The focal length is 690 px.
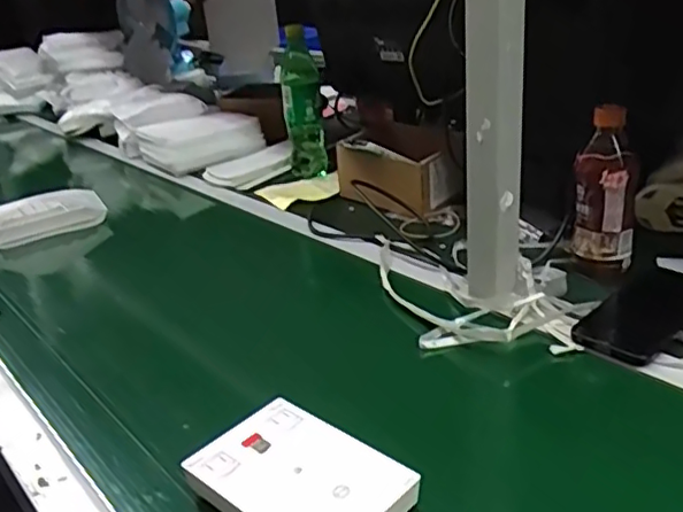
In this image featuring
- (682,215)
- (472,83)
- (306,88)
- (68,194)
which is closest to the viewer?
(472,83)

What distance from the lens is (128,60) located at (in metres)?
1.469

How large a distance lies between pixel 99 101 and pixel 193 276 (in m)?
0.413

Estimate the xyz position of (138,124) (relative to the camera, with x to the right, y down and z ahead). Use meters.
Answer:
(-0.373, -0.242, 1.263)

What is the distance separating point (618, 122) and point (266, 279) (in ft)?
3.609

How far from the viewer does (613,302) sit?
768mm

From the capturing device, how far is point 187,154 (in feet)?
3.934

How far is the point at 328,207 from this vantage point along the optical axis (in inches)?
40.25

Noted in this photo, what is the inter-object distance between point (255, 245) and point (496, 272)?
938 mm

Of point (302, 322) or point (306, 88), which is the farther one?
point (302, 322)

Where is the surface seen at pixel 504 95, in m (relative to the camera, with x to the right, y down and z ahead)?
(0.145, -0.143, 0.612)

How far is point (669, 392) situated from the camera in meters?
0.680

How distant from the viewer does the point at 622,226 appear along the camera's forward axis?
727mm

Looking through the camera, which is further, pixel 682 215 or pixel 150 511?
pixel 682 215

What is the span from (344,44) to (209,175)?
400 mm

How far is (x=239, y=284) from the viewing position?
1.629m

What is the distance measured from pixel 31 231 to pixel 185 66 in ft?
3.320

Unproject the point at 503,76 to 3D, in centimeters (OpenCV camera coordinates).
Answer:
(14.2, -15.8, 60.2)

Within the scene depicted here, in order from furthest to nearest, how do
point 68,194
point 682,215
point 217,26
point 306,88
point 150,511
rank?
point 217,26 > point 68,194 > point 306,88 > point 682,215 > point 150,511

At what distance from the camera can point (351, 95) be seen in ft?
4.674

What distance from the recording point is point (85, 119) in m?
1.382

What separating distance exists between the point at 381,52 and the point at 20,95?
96.9 cm

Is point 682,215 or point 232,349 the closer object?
point 682,215
